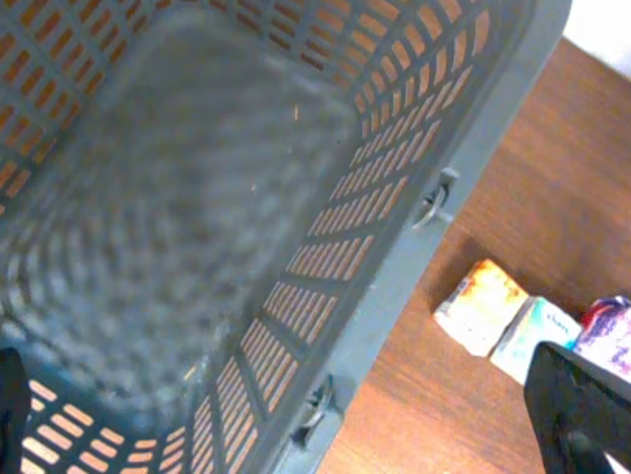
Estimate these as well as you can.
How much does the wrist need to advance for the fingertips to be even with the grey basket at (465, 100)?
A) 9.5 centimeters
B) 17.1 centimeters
B)
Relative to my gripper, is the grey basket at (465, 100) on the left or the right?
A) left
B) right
B)
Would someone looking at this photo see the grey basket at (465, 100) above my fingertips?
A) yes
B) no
A)
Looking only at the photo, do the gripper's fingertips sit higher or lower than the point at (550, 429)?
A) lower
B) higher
B)
